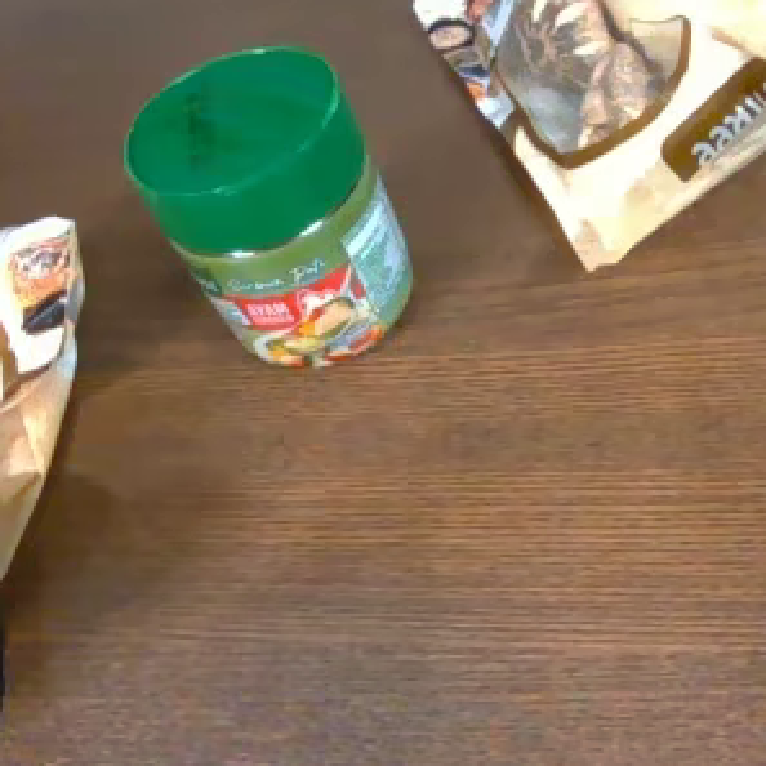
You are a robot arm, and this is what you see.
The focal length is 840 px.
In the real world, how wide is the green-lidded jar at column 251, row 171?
61 millimeters wide.
